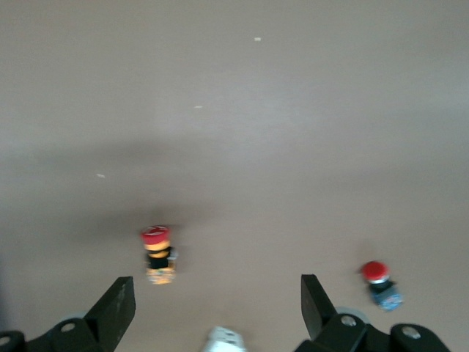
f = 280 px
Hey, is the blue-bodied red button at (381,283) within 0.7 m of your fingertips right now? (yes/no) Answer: Yes.
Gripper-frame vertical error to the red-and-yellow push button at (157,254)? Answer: The gripper should go 7.6 cm down.
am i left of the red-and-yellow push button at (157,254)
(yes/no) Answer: No.
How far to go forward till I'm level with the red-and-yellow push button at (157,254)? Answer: The red-and-yellow push button at (157,254): 22.9 cm.
